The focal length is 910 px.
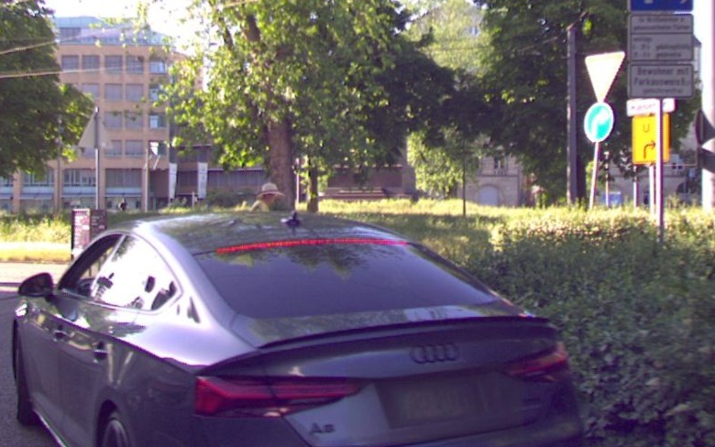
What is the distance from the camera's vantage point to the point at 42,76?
4987 cm

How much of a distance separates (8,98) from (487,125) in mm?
21946

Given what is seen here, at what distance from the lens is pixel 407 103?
118 feet

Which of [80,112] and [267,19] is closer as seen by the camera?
[267,19]

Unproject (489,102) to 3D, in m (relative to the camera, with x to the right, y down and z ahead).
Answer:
(5.60, -5.03, 38.79)

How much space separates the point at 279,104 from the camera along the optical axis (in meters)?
28.5

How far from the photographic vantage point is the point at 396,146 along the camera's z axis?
36020 millimetres

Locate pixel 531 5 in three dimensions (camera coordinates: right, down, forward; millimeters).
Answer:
(6565, -8046, 34460)

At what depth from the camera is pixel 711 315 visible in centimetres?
526

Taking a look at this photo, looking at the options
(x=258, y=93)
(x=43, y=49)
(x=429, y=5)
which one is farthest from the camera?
(x=429, y=5)

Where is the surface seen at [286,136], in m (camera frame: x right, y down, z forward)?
(-2.33, -2.80, 29.83)

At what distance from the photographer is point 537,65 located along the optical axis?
114 feet

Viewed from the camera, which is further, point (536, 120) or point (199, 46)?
point (536, 120)

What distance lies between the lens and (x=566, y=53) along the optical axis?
33746mm

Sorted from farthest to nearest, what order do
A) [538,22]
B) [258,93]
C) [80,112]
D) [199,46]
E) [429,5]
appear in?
[429,5] > [80,112] > [538,22] > [199,46] > [258,93]

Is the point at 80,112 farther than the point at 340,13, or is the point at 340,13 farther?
the point at 80,112

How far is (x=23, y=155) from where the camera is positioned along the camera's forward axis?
41.8 m

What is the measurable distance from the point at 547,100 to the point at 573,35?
2865mm

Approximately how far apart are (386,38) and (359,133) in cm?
610

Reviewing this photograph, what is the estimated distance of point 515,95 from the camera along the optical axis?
35.4m

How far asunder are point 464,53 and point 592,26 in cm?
4125

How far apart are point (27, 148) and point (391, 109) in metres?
17.7

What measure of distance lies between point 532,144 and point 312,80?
1051cm
